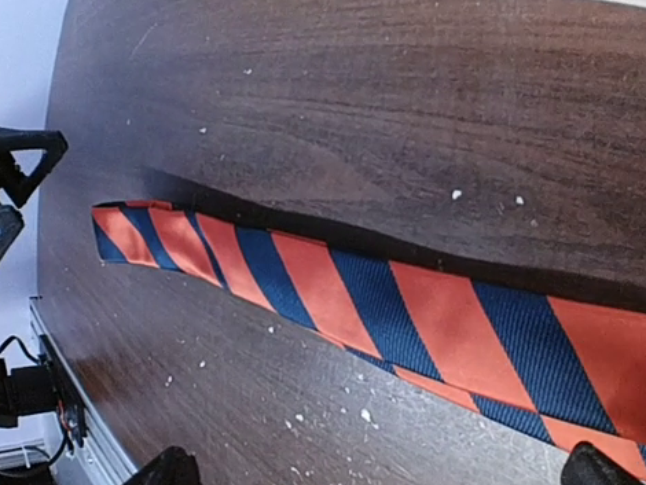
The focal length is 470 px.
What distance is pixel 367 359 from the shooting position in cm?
16.8

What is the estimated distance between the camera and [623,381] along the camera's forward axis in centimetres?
9.7

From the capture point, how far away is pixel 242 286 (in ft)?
0.664

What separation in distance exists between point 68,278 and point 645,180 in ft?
1.753

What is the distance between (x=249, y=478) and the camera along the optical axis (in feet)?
0.763

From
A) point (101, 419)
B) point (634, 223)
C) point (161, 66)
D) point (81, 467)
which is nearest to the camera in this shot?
point (634, 223)

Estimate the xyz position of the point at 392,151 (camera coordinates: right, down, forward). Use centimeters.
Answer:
(2.4, -3.2, 16.0)

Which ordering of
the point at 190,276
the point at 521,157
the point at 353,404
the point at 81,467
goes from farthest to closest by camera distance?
the point at 81,467 > the point at 190,276 > the point at 353,404 > the point at 521,157

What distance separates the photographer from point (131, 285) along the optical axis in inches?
13.03

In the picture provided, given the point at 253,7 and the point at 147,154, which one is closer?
the point at 253,7

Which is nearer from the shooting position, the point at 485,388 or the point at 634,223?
the point at 634,223

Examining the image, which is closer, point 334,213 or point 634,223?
point 634,223

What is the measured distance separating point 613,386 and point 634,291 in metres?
0.026

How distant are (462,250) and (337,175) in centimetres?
6.0

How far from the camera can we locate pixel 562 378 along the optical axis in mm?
109

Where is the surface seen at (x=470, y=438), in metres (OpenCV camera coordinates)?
(0.048, 0.066, 0.140)

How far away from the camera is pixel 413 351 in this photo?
143 mm

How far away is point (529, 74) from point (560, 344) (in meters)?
0.078

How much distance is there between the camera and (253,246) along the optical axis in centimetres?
19.5

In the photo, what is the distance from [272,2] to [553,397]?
206 millimetres

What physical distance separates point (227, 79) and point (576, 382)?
0.212 metres

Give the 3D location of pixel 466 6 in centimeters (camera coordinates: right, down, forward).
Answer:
(4.6, -7.9, 13.6)

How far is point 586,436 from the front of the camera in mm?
106
